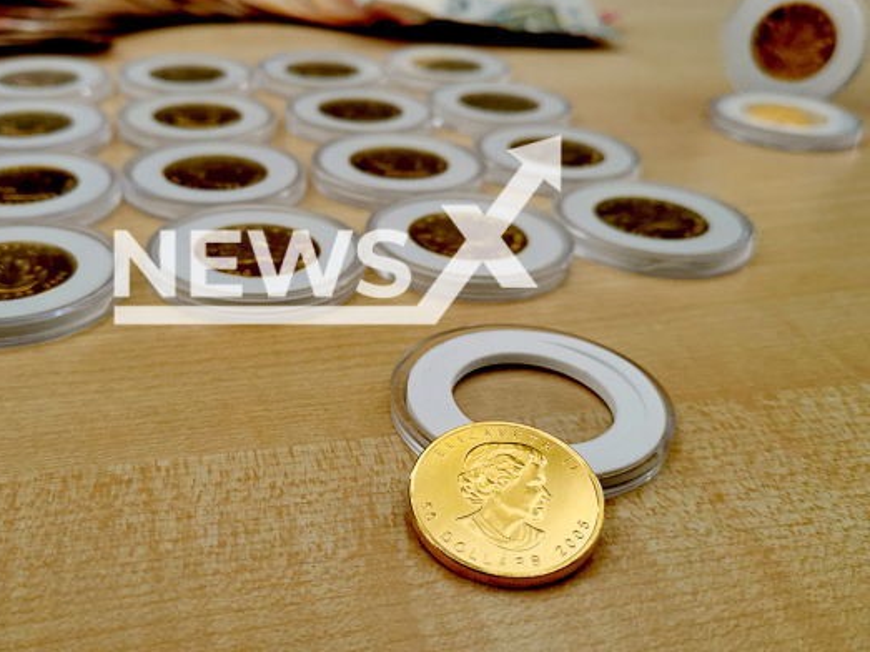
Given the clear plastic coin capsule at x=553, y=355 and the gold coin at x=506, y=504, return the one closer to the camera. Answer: The gold coin.
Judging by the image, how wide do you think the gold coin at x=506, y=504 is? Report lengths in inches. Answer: 1.2 in.
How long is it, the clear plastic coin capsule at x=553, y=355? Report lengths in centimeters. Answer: 4.9 cm.
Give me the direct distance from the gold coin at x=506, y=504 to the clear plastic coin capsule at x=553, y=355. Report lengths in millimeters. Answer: 45 mm.
